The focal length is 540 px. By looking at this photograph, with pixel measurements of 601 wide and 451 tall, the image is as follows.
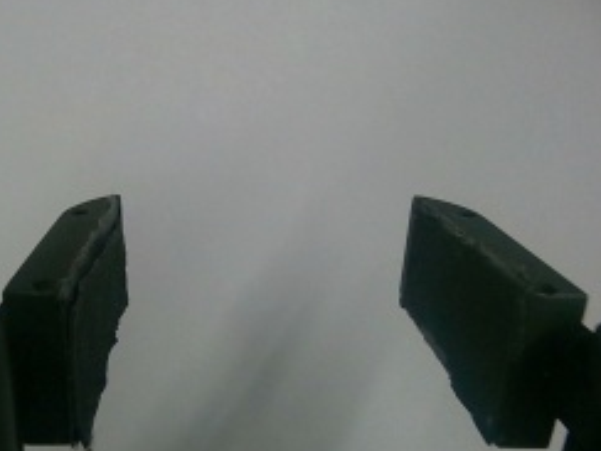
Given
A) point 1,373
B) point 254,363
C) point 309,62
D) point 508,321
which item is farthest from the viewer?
point 309,62

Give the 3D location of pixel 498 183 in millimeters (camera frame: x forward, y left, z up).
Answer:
(226, -78, 17)

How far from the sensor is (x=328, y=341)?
178 mm

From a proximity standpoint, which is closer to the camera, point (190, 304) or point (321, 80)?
point (190, 304)

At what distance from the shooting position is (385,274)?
7.67 inches

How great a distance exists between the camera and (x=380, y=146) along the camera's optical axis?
0.225m

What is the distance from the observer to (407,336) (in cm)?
18.5

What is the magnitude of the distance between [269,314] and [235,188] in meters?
0.051

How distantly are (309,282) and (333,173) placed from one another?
49 mm

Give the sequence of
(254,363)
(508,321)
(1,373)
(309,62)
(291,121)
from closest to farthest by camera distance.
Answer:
(1,373) → (508,321) → (254,363) → (291,121) → (309,62)

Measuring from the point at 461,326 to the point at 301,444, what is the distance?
0.290ft

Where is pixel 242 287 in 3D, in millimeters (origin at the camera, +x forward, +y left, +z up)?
(182, 20, -21)

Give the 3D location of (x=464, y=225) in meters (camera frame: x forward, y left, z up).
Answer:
(0.094, -0.027, 0.000)

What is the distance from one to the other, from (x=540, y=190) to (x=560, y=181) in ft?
0.037

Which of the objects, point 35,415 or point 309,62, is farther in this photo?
point 309,62

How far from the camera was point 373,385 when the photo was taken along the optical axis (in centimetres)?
17.4

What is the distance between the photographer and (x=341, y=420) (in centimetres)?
16.6

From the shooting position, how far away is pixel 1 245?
0.564 ft

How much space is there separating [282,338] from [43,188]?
0.336ft

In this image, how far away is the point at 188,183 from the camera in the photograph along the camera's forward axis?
0.654 feet

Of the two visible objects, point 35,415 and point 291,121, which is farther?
point 291,121

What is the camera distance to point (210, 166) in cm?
20.5

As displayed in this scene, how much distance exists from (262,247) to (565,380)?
0.407 ft
